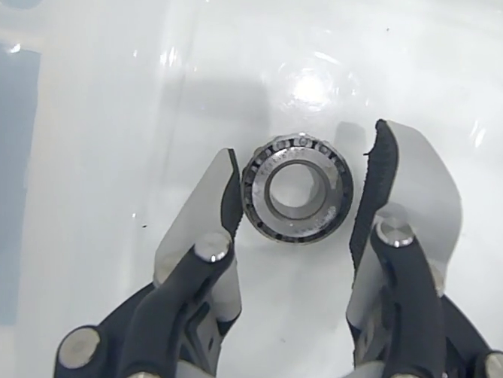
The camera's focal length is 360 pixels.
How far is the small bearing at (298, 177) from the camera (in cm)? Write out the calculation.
True span ≈ 3.7 cm
Edges: (298, 135), (298, 243)
Apparent span = 243 − 135 = 108 px
Depth = focal length × true span / apparent span = 360 × 3.7 / 108 = 12.3 cm
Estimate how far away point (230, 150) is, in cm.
12.5
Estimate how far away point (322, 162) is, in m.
0.121
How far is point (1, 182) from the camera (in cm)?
13.2
